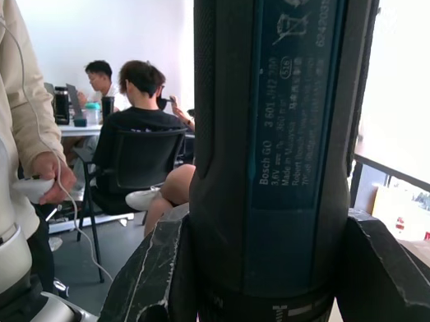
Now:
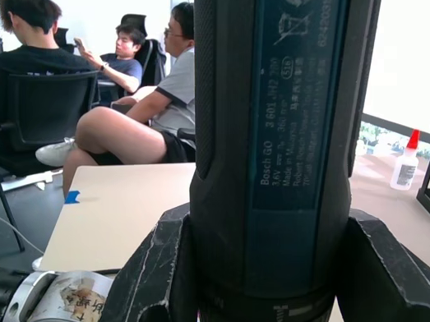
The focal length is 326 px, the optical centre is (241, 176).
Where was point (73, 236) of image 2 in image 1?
hidden
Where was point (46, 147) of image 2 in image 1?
[135, 193]
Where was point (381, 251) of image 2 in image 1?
on the gripper
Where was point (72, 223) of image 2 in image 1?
hidden
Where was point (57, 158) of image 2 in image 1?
[142, 203]
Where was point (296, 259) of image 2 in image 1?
on the gripper
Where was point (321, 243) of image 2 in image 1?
on the gripper
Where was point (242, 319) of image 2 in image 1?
on the gripper
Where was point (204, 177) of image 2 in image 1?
on the gripper
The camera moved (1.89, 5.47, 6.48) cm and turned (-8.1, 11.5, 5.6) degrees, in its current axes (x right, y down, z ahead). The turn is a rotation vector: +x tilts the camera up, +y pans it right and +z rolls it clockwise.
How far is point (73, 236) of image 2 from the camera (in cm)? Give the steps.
In image 1: hidden, so can't triangulate
Estimated depth ≈ 41.3 cm
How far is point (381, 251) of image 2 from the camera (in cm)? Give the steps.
In image 1: it moves with the camera, so can't triangulate
Estimated depth ≈ 6.5 cm
